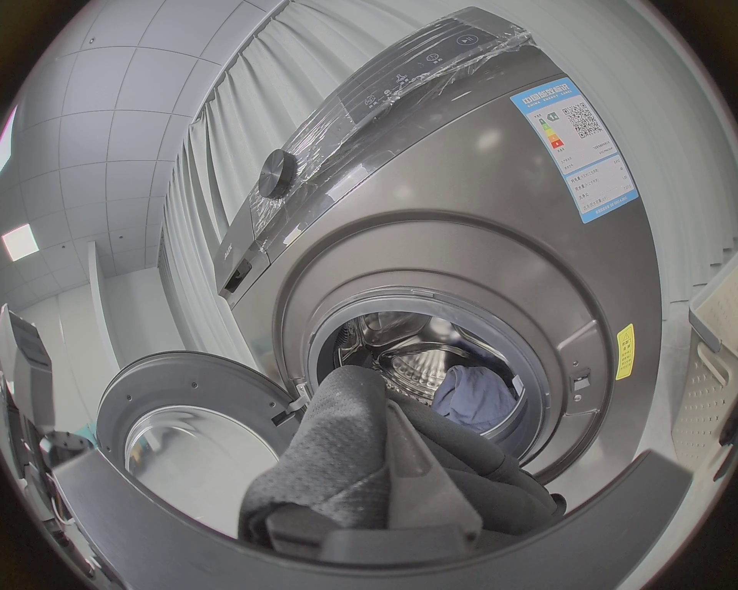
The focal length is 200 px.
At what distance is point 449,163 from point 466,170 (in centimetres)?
1.4

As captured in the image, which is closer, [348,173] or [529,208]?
[529,208]

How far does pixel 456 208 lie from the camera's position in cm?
13.9

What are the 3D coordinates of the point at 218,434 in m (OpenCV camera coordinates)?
(-0.235, 0.217, 0.223)

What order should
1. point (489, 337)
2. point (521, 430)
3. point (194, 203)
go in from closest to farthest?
point (489, 337) → point (521, 430) → point (194, 203)

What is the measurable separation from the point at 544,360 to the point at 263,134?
4.673 ft

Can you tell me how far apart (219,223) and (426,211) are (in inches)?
57.90

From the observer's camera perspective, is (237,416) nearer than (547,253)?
No

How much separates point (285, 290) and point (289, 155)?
0.552ft

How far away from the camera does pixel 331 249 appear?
20.9 centimetres

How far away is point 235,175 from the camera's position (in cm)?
100.4

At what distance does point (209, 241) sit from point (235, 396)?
4.342 ft

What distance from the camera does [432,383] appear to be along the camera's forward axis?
1.746ft

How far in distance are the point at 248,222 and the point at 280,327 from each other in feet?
0.545

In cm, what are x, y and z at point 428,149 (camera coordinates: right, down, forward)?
(4.6, -11.3, 13.2)

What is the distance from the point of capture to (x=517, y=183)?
0.366 feet

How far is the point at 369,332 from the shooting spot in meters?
0.595

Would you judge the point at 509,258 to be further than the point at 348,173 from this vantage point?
No

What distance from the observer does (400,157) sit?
14.3cm

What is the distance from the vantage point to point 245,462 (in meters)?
0.226

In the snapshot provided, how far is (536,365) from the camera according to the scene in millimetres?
138

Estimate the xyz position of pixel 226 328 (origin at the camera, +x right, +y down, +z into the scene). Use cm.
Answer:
(-99.8, 23.6, 120.2)

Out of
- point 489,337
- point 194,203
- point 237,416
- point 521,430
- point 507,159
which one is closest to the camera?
point 507,159
